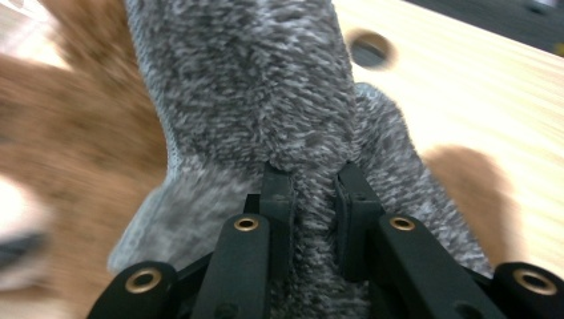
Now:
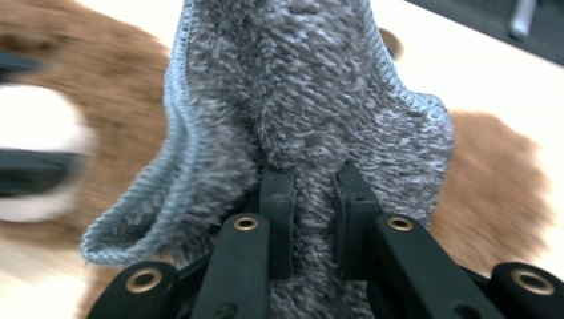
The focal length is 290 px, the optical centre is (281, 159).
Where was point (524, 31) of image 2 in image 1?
[553, 3]
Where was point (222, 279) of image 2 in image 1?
on the gripper
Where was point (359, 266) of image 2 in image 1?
on the gripper
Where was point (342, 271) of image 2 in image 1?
on the gripper
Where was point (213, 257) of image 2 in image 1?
on the gripper
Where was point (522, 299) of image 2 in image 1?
on the gripper
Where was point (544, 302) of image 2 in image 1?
on the gripper
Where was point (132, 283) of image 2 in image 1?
on the gripper
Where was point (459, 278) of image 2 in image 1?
on the gripper
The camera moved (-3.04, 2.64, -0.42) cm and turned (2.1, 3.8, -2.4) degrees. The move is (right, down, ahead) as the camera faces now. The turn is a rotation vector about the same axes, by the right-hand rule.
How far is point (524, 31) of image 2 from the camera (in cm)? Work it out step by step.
Same point in image 1: (553, 3)
Lens distortion: small
With the camera's turn undone = (553, 3) rotated by (-2.1, -3.8, 2.4) degrees = (520, 35)
Disparity in x = 520 - 524 = -4 px, too small to triangulate
Depth ≈ 134.7 cm
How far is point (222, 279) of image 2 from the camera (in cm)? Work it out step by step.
Same point in image 1: it moves with the camera, so can't triangulate
Depth ≈ 5.4 cm
